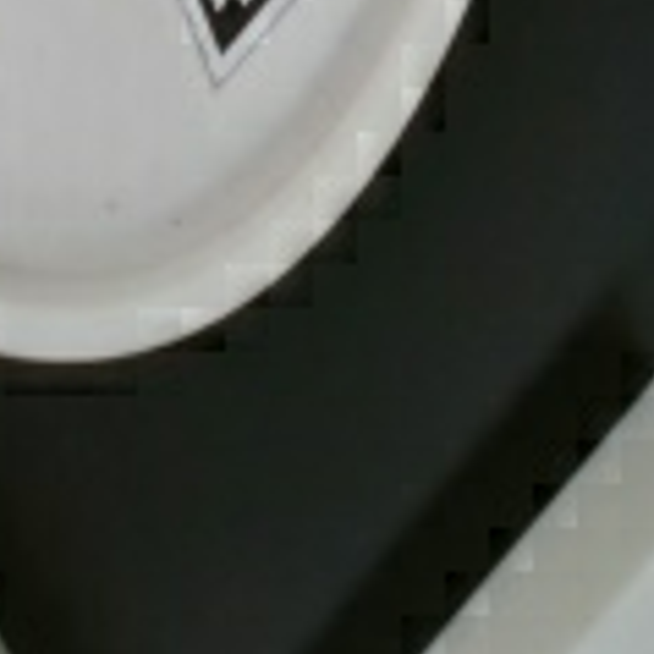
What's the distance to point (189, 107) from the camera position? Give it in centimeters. It's roughly 18.5 cm from the lens.
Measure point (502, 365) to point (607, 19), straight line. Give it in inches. Estimated: 2.0 in.
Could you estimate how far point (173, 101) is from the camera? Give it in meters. About 0.185 m from the camera.
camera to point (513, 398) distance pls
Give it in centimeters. 21.1 cm from the camera.
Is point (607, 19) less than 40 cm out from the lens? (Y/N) Y.
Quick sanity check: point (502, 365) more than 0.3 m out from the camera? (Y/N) N.
